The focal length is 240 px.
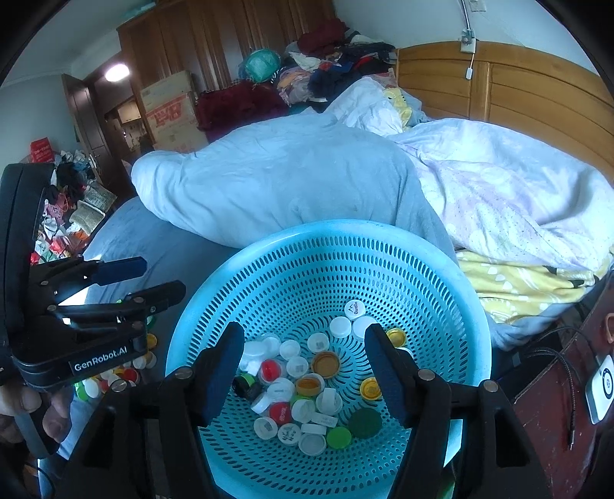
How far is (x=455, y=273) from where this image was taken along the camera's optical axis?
8.64 inches

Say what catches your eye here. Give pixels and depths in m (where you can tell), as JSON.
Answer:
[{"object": "round turquoise perforated basket", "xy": [199, 306], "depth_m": 0.296}, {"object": "dark wooden nightstand", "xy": [552, 403]}, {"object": "rolled light-blue duvet", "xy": [288, 176]}]

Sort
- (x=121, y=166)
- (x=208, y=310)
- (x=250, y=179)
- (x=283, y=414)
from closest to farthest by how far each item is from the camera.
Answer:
1. (x=283, y=414)
2. (x=208, y=310)
3. (x=250, y=179)
4. (x=121, y=166)

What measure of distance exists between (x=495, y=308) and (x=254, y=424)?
1.182 ft

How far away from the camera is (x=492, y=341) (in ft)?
0.73

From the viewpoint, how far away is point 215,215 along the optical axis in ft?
2.04

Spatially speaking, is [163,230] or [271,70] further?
[271,70]

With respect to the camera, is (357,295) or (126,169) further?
(126,169)

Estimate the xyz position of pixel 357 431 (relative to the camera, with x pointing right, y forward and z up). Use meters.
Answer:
(0.065, 0.220, -0.192)

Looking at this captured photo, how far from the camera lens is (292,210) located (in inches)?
16.47

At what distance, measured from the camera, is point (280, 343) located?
341 mm

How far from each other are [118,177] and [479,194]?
3.06 meters

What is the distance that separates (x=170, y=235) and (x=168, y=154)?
639 mm

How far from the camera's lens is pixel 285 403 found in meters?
0.26

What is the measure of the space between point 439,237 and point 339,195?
20.5 centimetres

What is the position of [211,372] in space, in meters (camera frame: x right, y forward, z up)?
(-0.033, 0.075, -0.038)

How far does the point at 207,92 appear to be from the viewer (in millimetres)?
1421

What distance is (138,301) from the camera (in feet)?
0.40
